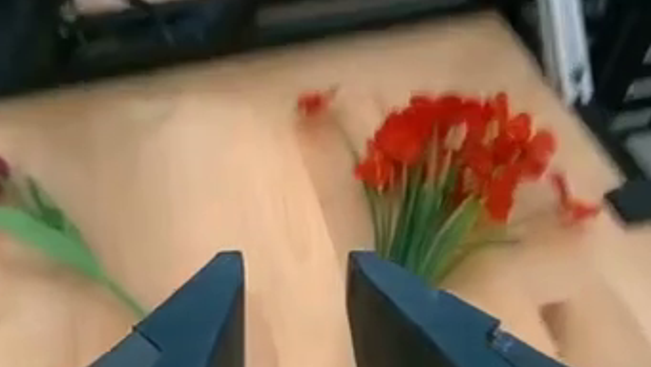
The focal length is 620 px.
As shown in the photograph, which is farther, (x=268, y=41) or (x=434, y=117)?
(x=268, y=41)

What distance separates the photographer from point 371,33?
49.9 centimetres

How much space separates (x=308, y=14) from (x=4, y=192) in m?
0.264

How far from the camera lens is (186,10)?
1.582 ft

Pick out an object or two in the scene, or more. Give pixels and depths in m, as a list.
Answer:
- red blossoms [451, 148]: 0.382 m

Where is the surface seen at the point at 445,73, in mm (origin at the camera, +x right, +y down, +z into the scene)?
(86, -80, 467)

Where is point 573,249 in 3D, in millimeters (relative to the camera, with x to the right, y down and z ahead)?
(138, 37, 371)

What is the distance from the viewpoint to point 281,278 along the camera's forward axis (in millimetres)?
355

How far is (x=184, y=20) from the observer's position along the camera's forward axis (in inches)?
18.59

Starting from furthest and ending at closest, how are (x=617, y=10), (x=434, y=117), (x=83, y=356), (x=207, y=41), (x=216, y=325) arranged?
(x=617, y=10) > (x=207, y=41) > (x=434, y=117) > (x=83, y=356) > (x=216, y=325)

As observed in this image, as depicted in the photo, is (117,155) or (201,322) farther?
(117,155)

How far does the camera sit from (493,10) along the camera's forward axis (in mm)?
517

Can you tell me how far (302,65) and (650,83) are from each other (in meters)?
0.344

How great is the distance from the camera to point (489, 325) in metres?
0.080

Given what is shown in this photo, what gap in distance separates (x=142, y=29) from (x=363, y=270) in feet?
1.368

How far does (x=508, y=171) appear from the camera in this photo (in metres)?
0.374

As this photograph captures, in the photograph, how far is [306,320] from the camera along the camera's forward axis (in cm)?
33.8
